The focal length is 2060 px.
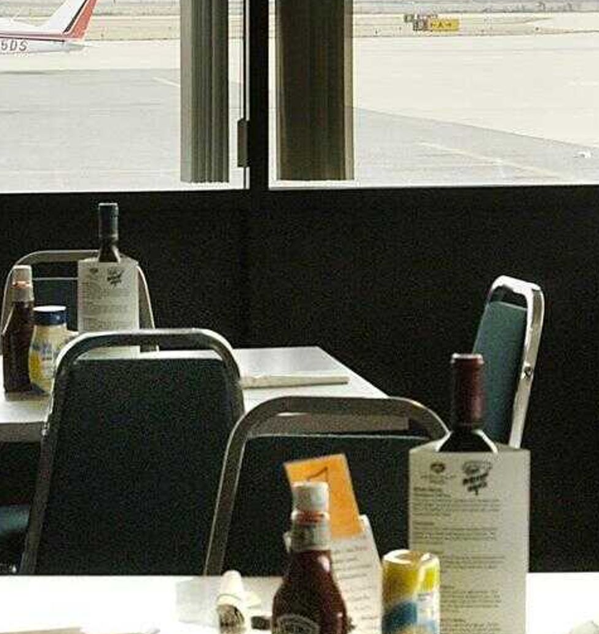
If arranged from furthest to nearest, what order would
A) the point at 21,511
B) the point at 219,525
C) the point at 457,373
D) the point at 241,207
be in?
the point at 241,207
the point at 21,511
the point at 219,525
the point at 457,373

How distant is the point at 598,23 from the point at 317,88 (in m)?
0.79

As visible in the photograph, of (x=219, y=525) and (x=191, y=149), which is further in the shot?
(x=191, y=149)

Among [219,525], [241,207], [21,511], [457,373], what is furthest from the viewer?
[241,207]

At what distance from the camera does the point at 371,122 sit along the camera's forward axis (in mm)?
5448

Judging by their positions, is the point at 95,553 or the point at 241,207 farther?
the point at 241,207

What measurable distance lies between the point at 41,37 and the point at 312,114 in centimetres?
74

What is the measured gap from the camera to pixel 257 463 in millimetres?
2712

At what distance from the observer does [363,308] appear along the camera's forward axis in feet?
17.9

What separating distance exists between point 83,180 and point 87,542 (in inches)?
84.6

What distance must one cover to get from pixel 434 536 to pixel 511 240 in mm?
3519

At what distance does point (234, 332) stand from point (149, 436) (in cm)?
209

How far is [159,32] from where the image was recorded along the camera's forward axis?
5.42 metres

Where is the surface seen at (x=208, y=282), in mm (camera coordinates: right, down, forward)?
(-239, -89, 5401)

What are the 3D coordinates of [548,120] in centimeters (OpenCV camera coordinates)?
(67, -53, 554)

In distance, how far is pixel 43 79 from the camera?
5378 millimetres

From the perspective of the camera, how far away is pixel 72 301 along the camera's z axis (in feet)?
15.8

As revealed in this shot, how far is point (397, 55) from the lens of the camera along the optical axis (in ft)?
17.9

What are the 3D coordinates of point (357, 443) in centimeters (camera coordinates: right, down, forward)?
(8, 16, 269)

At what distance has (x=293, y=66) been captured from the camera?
542 centimetres

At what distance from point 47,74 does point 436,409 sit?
1342 mm

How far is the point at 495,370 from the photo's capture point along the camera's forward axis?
13.5ft

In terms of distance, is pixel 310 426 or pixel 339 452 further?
pixel 310 426
